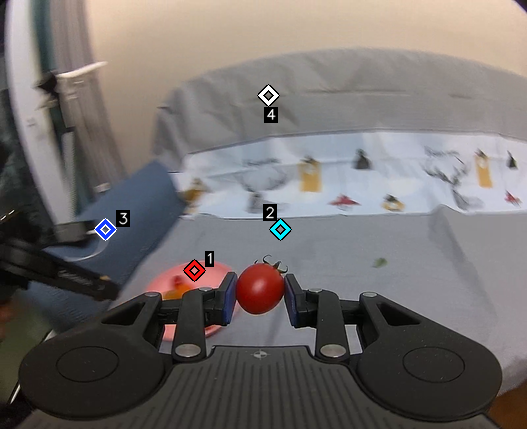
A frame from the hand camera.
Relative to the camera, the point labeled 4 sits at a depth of 69.8 centimetres.
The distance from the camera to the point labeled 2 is 61.7 centimetres.
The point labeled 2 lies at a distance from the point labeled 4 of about 42.1 centimetres.
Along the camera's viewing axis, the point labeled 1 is 50.4 centimetres out.
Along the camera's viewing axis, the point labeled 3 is 46.2 centimetres out.
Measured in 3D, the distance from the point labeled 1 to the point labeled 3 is 22.2 centimetres.
